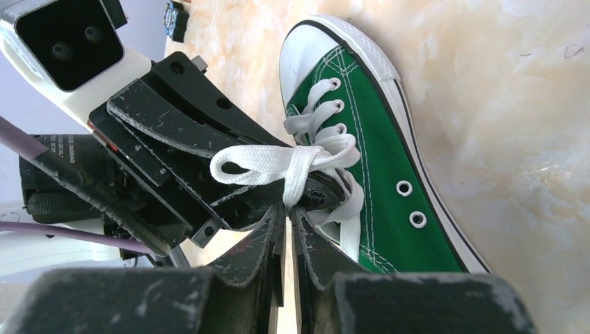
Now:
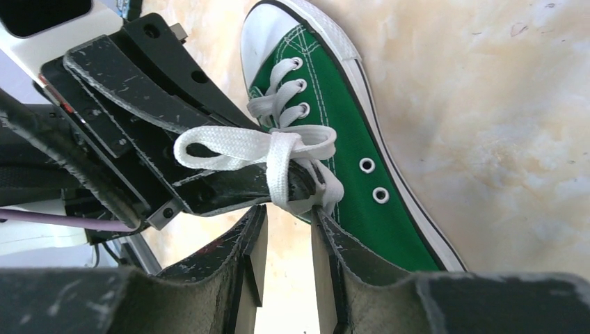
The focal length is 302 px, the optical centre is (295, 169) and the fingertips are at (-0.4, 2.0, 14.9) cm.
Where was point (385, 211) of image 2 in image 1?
[422, 237]
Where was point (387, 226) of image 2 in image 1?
[424, 252]
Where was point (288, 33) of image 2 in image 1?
[327, 53]
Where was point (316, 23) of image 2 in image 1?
[355, 43]
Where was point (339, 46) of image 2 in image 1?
[377, 66]
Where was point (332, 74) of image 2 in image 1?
[370, 95]
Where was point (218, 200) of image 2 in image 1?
[253, 215]
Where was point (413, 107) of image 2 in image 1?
[454, 129]
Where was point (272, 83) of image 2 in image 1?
[309, 102]
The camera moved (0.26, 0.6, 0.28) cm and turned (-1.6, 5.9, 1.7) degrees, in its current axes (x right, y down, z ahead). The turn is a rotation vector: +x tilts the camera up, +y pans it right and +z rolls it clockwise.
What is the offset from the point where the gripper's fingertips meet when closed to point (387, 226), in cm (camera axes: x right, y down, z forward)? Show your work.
Same point in image 1: (424, 252)
Lens distortion: small
Without the rotation = (424, 252) rotated by (1.6, -5.9, -1.7) degrees = (390, 237)
Shift in y = 237 − 226 = 11 px
Pixels from centre = 237 − 169 = 68 px
Depth = (focal length × move down − pixels from centre × move ahead) / shift = (302 × 0.6 − 68 × 0.28) / 11 = (181.2 − 19.04) / 11 = 162.16 / 11 = 14.7 cm
Right of the camera = (x − centre x) × depth / focal length = (387 − 295) × 14.7 / 302 = 4.5 cm
Down from the camera = (y − centre y) × depth / focal length = (226 − 169) × 14.7 / 302 = 2.8 cm
From the fingertips = (right, down, depth) − fingertips = (4.5, 2.8, 14.7) − (-0.4, 2.0, 14.9) = (4.9, 0.8, -0.2) cm
If I closed now, would that point be between the fingertips? maybe
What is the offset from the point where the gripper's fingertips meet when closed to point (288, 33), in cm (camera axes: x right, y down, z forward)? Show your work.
Same point in image 1: (327, 53)
Lens distortion: small, but the point shifts too little to triangulate reliably
Depth by eye ≈ 19.2 cm
Right of the camera = (x − centre x) × depth / focal length = (288 − 295) × 19.2 / 302 = -0.4 cm
Down from the camera = (y − centre y) × depth / focal length = (33 − 169) × 19.2 / 302 = -8.6 cm
From the fingertips = (right, down, depth) − fingertips = (-0.4, -8.6, 19.2) − (-0.4, 2.0, 14.9) = (0.0, -10.6, 4.3) cm
If I closed now, would that point be between the fingertips? no
